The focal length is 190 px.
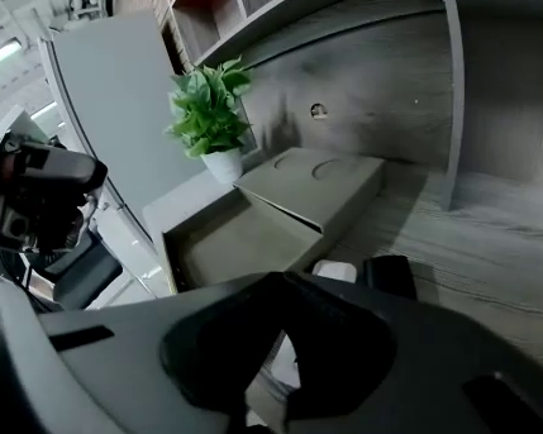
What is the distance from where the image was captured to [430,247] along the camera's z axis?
0.645 feet

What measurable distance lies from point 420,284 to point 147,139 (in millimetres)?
1048

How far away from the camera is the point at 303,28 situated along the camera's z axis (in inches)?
10.74

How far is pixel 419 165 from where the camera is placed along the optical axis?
316mm

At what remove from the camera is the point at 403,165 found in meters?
0.335

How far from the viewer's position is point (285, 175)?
0.348 m

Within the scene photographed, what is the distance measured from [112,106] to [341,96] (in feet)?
3.023

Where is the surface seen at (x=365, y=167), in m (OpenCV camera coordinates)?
(0.153, -0.077, 0.283)

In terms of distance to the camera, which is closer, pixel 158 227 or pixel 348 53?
pixel 348 53

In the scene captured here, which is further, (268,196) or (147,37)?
(147,37)

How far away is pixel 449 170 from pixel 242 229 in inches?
12.95

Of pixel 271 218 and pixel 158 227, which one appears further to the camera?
pixel 158 227

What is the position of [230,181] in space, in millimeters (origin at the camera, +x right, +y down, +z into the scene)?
(-113, -97, 521)

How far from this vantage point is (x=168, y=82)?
726mm

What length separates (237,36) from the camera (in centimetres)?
28.4

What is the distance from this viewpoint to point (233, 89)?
333mm

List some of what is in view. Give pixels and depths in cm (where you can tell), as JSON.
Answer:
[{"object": "remote control", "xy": [334, 270], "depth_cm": 21.3}, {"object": "open box", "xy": [232, 246], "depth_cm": 31.4}, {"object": "small black block", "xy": [389, 272], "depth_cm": 17.8}, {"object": "potted plant", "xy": [208, 118], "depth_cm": 30.5}, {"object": "grey desk", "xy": [505, 265]}]

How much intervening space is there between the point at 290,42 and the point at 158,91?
734mm
